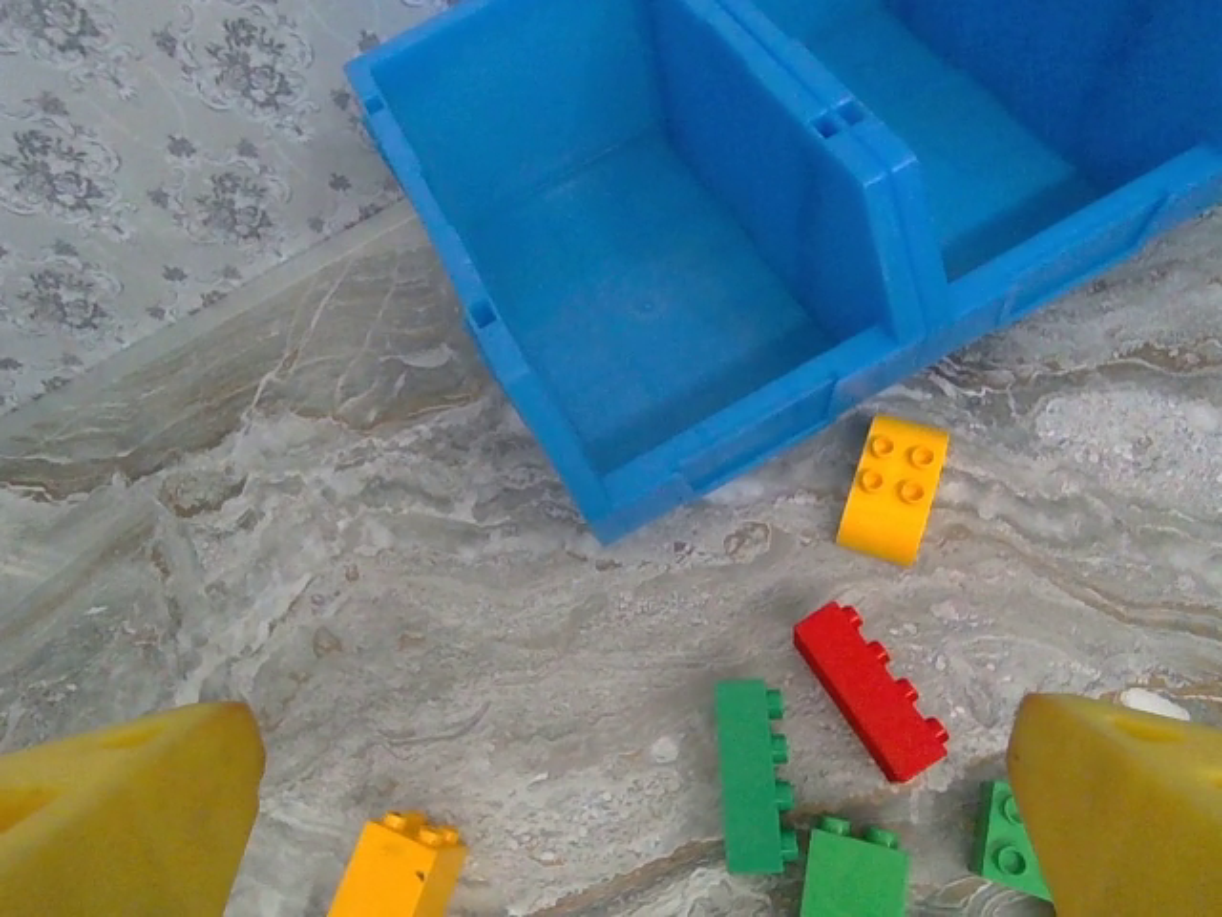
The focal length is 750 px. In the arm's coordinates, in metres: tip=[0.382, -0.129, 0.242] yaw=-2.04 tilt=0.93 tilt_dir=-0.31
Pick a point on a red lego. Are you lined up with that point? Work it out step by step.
Red lego: at (875, 702)
Spot straight below the gripper: (746, 804)
Offset right in the picture ≈ 0.047 m
Offset up in the picture ≈ 0.033 m
Picture right, in the arm's axes = (cos(yaw), sin(yaw)) = (cos(-2.04), sin(-2.04)) = (-0.452, -0.892)
Picture up, in the arm's axes = (-sin(yaw), cos(yaw)) = (0.892, -0.452)
Move = offset right × picture right + offset up × picture up = 0.047 × (-0.452, -0.892) + 0.033 × (0.892, -0.452) = (0.008, -0.057) m
New position = tip + move = (0.382, -0.129) + (0.008, -0.057) = (0.390, -0.186) m
Length of the move = √(0.008² + (-0.057)²) = 0.058 m
Lined up (within 0.02 m)? 0.058 ≥ 0.02, so no
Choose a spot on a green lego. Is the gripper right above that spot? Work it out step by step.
Green lego: at (757, 797)
Spot straight below the gripper: (746, 804)
Offset right in the picture ≈ 0.004 m
Offset up in the picture ≈ 0.002 m
Picture right, in the arm's axes = (cos(yaw), sin(yaw)) = (cos(-2.04), sin(-2.04)) = (-0.452, -0.892)
Picture up, in the arm's axes = (-sin(yaw), cos(yaw)) = (0.892, -0.452)
Move = offset right × picture right + offset up × picture up = 0.004 × (-0.452, -0.892) + 0.002 × (0.892, -0.452) = (0.000, -0.004) m
New position = tip + move = (0.382, -0.129) + (0.000, -0.004) = (0.382, -0.133) m
Length of the move = √(0.000² + (-0.004)²) = 0.004 m
Lined up (within 0.02 m)? 0.004 < 0.02, so yes
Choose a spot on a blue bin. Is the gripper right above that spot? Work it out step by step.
Blue bin: at (715, 218)
Spot straight below the gripper: (746, 804)
Offset right in the picture ≈ 0.002 m
Offset up in the picture ≈ 0.284 m
Picture right, in the arm's axes = (cos(yaw), sin(yaw)) = (cos(-2.04), sin(-2.04)) = (-0.452, -0.892)
Picture up, in the arm's axes = (-sin(yaw), cos(yaw)) = (0.892, -0.452)
Move = offset right × picture right + offset up × picture up = 0.002 × (-0.452, -0.892) + 0.284 × (0.892, -0.452) = (0.252, -0.130) m
New position = tip + move = (0.382, -0.129) + (0.252, -0.130) = (0.634, -0.259) m
Length of the move = √(0.252² + (-0.130)²) = 0.284 m
Lined up (within 0.02 m)? 0.284 ≥ 0.02, so no
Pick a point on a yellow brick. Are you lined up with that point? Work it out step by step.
Yellow brick: at (902, 463)
Spot straight below the gripper: (746, 804)
Offset right in the picture ≈ 0.072 m
Offset up in the picture ≈ 0.128 m
Picture right, in the arm's axes = (cos(yaw), sin(yaw)) = (cos(-2.04), sin(-2.04)) = (-0.452, -0.892)
Picture up, in the arm's axes = (-sin(yaw), cos(yaw)) = (0.892, -0.452)
Move = offset right × picture right + offset up × picture up = 0.072 × (-0.452, -0.892) + 0.128 × (0.892, -0.452) = (0.082, -0.122) m
New position = tip + move = (0.382, -0.129) + (0.082, -0.122) = (0.464, -0.251) m
Length of the move = √(0.082² + (-0.122)²) = 0.147 m
Lined up (within 0.02 m)? 0.147 ≥ 0.02, so no
